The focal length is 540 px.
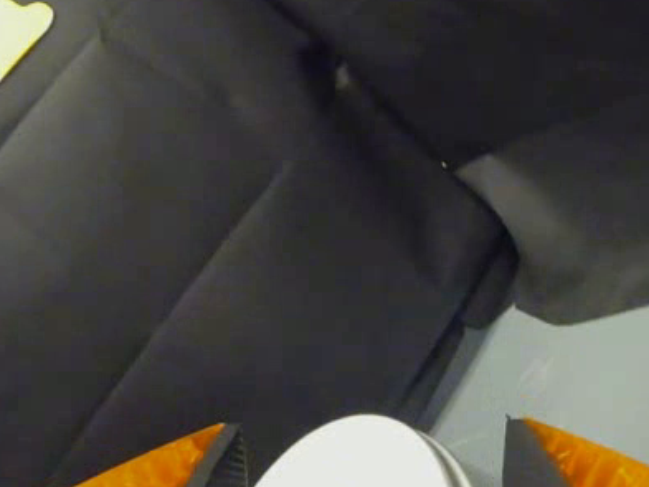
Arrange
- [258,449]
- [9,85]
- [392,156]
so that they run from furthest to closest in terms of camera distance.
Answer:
[392,156], [258,449], [9,85]

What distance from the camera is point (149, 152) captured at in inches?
28.15

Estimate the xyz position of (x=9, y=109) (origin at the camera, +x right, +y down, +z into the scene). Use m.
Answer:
(-0.454, -0.209, 0.656)

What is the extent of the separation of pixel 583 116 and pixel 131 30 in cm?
65.6

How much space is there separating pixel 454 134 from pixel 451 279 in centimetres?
27.4

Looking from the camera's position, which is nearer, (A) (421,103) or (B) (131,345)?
(B) (131,345)

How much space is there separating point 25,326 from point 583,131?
0.836 metres

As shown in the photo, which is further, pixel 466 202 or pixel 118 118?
pixel 466 202

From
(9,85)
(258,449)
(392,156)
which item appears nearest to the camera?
(9,85)

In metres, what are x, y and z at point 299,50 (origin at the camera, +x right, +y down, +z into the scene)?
(-0.043, -0.338, 0.780)

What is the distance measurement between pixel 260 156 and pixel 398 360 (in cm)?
42.2

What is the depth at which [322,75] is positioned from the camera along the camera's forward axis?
0.803 metres

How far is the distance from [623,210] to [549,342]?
256mm

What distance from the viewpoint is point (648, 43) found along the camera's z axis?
493 mm

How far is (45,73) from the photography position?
0.668 metres

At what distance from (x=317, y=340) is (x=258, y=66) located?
0.474 m

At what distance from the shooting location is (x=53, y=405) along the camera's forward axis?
683 millimetres

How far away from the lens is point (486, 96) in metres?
0.717

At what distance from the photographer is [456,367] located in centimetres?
88.9

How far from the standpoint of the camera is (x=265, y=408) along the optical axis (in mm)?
771

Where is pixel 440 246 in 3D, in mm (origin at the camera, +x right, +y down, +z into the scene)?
(189, 7, 873)

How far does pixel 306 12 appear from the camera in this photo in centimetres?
75.1
